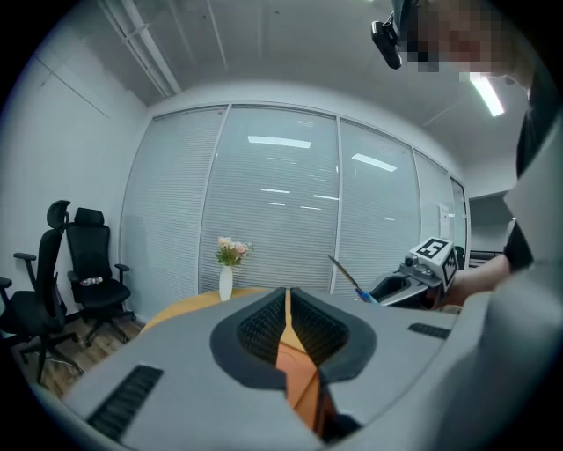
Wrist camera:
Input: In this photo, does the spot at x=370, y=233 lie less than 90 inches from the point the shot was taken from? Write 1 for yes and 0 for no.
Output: 1
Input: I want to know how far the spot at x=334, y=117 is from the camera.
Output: I'd estimate 110.3 centimeters.
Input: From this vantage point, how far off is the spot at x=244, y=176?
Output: Estimated at 101.2 centimeters.
